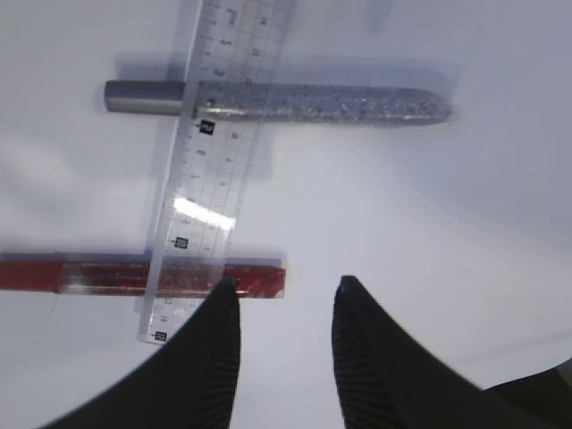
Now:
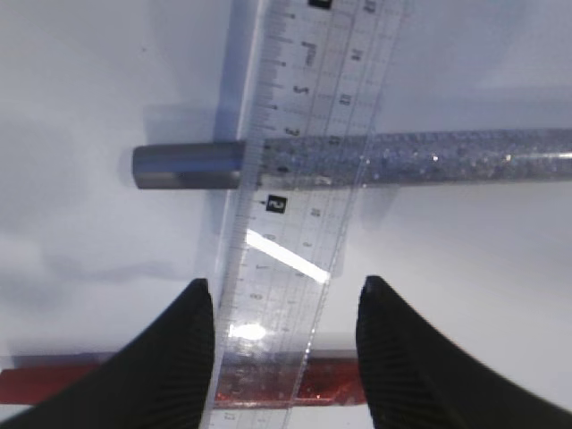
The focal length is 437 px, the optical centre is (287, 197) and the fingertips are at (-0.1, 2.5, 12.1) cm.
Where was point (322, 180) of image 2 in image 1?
[239, 111]
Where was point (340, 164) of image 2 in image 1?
[252, 100]
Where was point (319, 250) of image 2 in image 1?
[237, 165]
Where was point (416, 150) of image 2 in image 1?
[307, 95]
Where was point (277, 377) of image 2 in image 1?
[207, 273]
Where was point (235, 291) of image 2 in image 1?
[175, 195]
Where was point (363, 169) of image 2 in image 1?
[269, 105]
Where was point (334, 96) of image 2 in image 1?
[249, 49]
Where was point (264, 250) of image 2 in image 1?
[197, 163]
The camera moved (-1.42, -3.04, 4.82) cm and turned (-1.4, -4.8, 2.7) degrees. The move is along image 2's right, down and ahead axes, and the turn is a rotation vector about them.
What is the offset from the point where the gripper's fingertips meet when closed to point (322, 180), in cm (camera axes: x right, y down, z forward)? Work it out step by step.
Same point in image 1: (239, 111)
Lens distortion: small
Without the rotation = (239, 111) rotated by (1.4, 4.8, -2.7) degrees = (271, 102)
Shift in y = 102 - 180 = -78 px
Pixels from centre = 102 - 197 = -95 px
Depth = (focal length * move down - pixels from centre * move ahead) / shift = (437 * (-3.04) - (-95) * 4.82) / (-78) = (-1328.48 - (-457.9)) / (-78) = -870.58 / (-78) = 11.2 cm
Right of the camera = (x - centre x) * depth / focal length = (322 - 287) * 11.2 / 437 = 0.9 cm
Down from the camera = (y - centre y) * depth / focal length = (180 - 197) * 11.2 / 437 = -0.4 cm
Offset = (right, down, depth) - fingertips = (0.9, -0.4, 11.2) - (-0.1, 2.5, 12.1) = (1.0, -2.9, -0.9) cm
Between the fingers? no
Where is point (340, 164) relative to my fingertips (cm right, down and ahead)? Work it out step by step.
Same point in image 1: (252, 100)
Lens distortion: small
Without the rotation = (252, 100) rotated by (1.4, 4.8, -2.7) degrees = (284, 90)
Shift in y = 90 - 164 = -74 px
Pixels from centre = 90 - 197 = -107 px
Depth = (focal length * move down - pixels from centre * move ahead) / shift = (437 * (-3.04) - (-107) * 4.82) / (-74) = (-1328.48 - (-515.74)) / (-74) = -812.74 / (-74) = 11.0 cm
Right of the camera = (x - centre x) * depth / focal length = (340 - 287) * 11.0 / 437 = 1.3 cm
Down from the camera = (y - centre y) * depth / focal length = (164 - 197) * 11.0 / 437 = -0.8 cm
Offset = (right, down, depth) - fingertips = (1.3, -0.8, 11.0) - (-0.1, 2.5, 12.1) = (1.4, -3.3, -1.1) cm
Between the fingers? no
